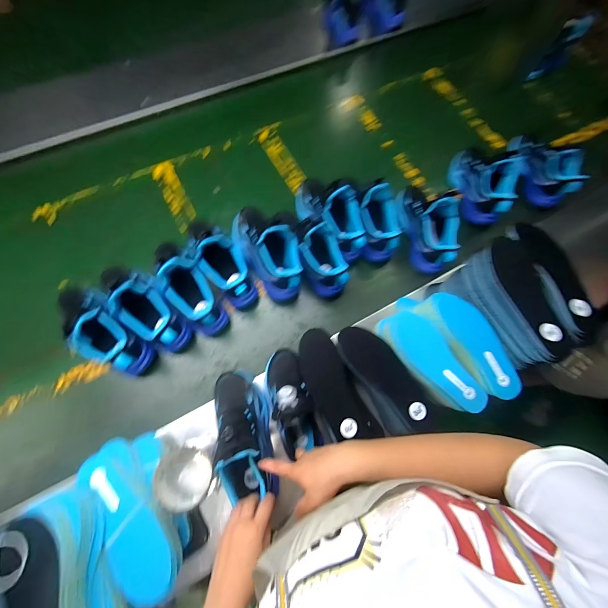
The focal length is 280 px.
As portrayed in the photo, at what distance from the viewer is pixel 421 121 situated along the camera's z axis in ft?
3.00

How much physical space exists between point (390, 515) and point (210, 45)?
1274mm

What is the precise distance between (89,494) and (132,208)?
0.60 m

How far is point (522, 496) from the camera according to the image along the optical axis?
0.24m

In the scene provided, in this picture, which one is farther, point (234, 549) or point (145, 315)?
point (145, 315)

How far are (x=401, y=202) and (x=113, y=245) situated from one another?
697mm

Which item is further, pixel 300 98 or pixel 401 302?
pixel 300 98

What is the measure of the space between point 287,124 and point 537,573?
949 mm

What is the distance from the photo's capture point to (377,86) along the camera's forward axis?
96.3cm

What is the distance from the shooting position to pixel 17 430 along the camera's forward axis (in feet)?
1.70

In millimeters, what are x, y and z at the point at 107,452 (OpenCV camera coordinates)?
(-301, 228, 430)

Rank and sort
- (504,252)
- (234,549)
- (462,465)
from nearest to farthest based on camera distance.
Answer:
(462,465)
(234,549)
(504,252)

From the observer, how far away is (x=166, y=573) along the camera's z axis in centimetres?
38.3

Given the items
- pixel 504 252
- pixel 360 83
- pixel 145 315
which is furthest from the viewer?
pixel 360 83

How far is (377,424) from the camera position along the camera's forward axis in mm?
505

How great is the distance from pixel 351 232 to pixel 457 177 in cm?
36.5

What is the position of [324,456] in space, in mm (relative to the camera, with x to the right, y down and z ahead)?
(26, 197, 364)

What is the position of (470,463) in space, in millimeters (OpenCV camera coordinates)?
(171, 163, 287)

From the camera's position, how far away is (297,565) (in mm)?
223

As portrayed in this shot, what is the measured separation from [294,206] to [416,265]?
0.33 m

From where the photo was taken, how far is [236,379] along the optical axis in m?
0.50

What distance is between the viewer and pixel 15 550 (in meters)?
0.34

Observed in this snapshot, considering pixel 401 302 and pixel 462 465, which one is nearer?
pixel 462 465
